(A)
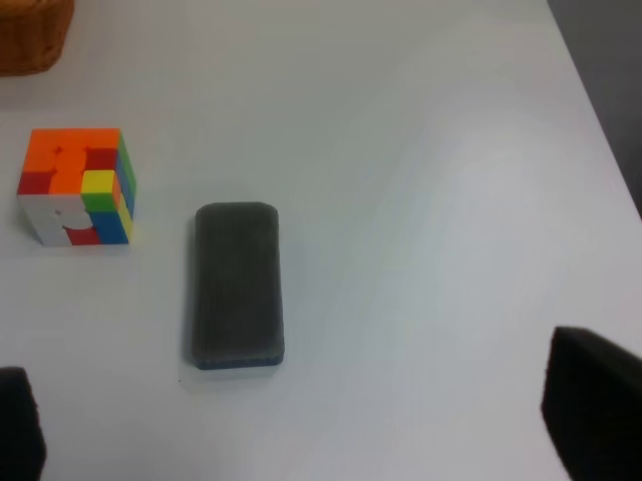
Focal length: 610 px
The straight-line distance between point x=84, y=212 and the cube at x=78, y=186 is 2.0cm.
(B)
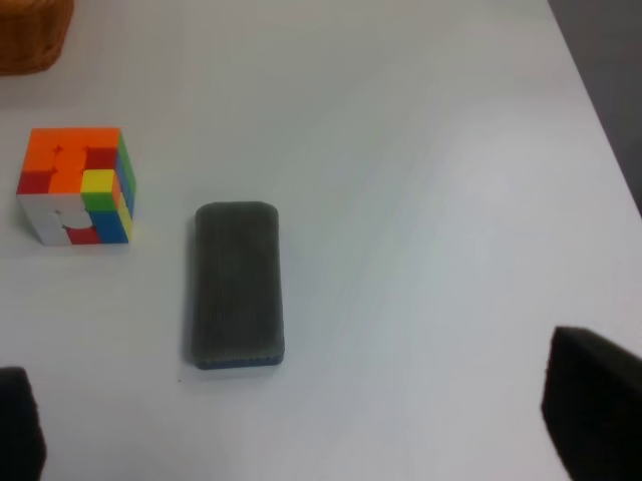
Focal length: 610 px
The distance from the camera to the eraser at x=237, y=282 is 33.0cm.
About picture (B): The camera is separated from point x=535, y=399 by 32.1cm.
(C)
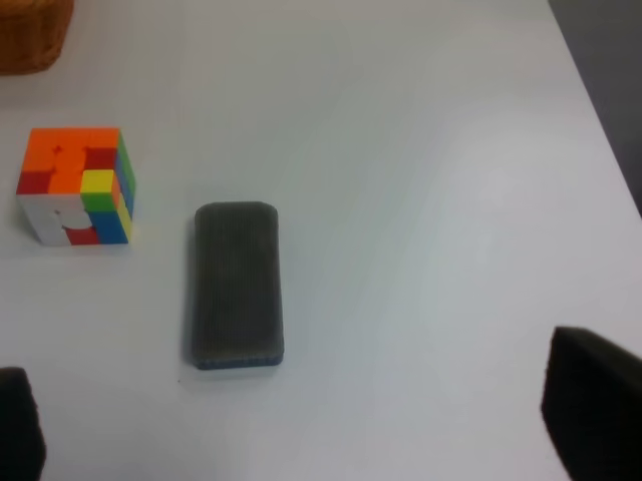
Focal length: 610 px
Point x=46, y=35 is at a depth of 41.7cm.
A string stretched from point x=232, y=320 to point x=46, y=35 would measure 24.8cm.
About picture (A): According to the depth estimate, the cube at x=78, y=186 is 38.3cm from the camera.
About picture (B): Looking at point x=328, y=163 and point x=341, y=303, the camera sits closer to point x=341, y=303.
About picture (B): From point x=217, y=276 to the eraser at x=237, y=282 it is 1.2cm.
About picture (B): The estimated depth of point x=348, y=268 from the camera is 35.8cm.
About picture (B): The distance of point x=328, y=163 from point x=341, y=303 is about 10.5cm.
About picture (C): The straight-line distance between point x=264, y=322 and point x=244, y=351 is 1.9cm.
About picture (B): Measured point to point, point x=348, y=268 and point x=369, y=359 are 5.8cm apart.
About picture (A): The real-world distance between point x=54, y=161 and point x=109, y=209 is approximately 4.6cm.
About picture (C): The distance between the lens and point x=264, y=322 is 32.4cm.
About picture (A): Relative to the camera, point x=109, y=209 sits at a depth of 39.5cm.
